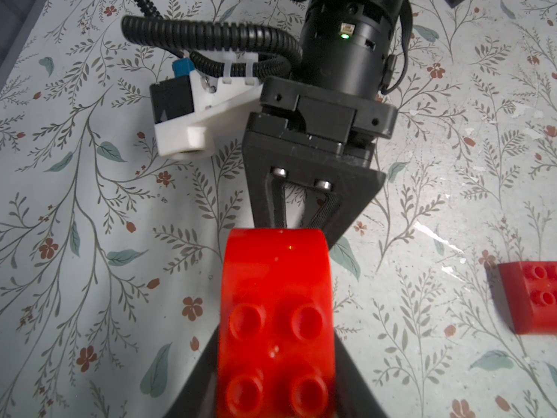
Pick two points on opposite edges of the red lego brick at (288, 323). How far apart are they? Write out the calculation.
Actual size ≈ 3.1 cm
Edges: (220, 323), (332, 323)
Apparent size = 332 − 220 = 112 px
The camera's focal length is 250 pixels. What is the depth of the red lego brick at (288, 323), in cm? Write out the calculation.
Distance from the camera = focal length × actual size / apparent size = 250 × 3.1 / 112 = 6.9 cm
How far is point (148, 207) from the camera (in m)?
0.222
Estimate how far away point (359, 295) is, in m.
0.197
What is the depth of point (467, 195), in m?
0.221
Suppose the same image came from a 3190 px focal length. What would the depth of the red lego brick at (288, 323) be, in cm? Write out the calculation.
Distance from the camera = focal length × actual size / apparent size = 3190 × 3.1 / 112 = 88.3 cm
